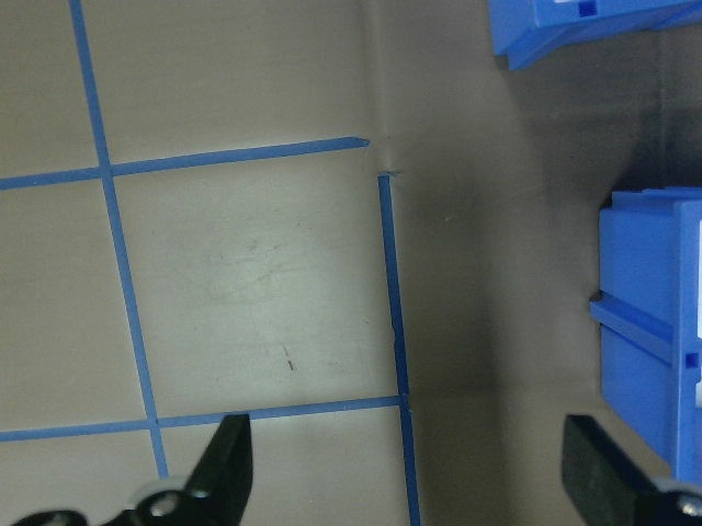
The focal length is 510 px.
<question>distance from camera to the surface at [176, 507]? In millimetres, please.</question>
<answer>101 millimetres.</answer>
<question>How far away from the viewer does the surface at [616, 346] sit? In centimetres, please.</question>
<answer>42.5 centimetres.</answer>
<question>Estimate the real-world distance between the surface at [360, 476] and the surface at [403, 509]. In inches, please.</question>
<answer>2.1 inches.</answer>
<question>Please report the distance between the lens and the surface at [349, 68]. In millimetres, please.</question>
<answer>426 millimetres.</answer>
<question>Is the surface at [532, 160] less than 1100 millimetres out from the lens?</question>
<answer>Yes.</answer>
